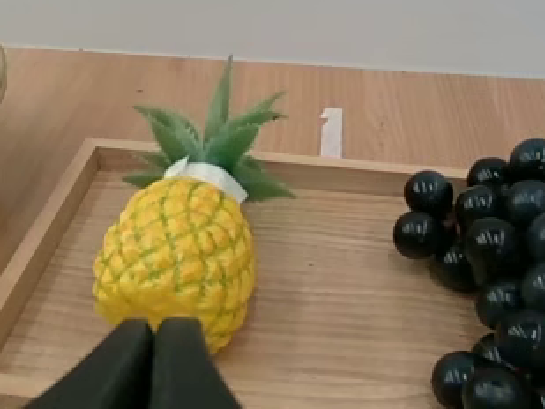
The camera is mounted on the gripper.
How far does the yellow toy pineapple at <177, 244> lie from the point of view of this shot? 235 mm
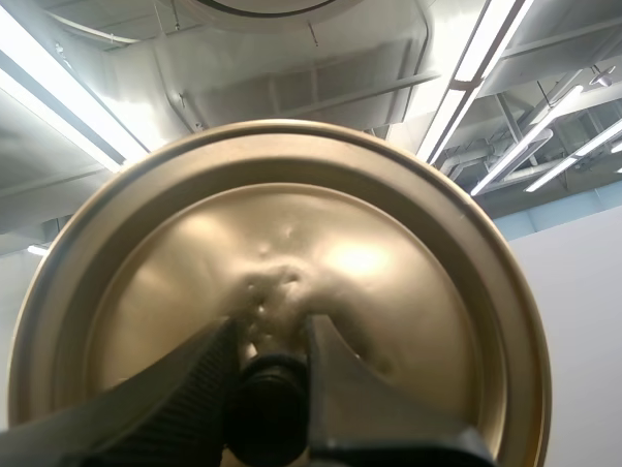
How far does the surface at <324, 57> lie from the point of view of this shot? 2046 mm
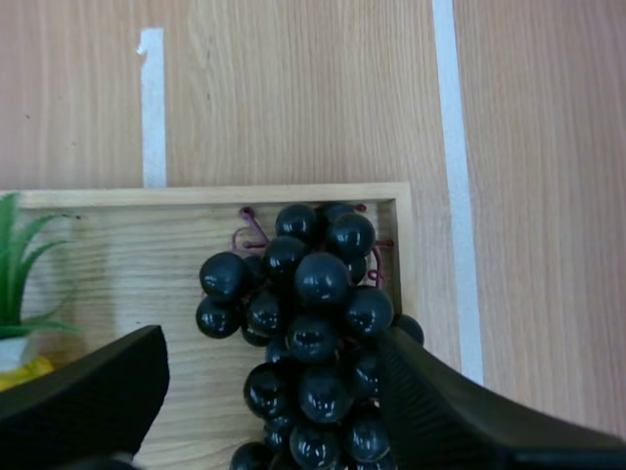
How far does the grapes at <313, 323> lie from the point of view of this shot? 142 mm
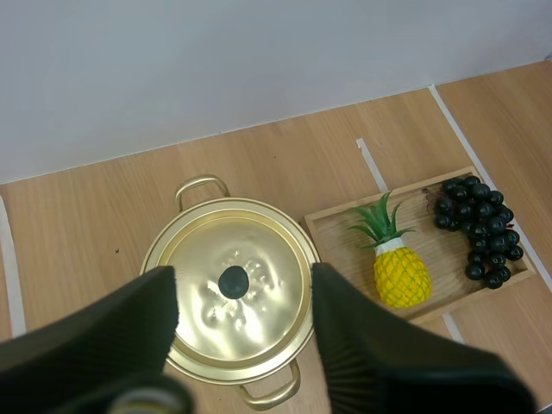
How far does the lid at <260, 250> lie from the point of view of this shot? 327 mm
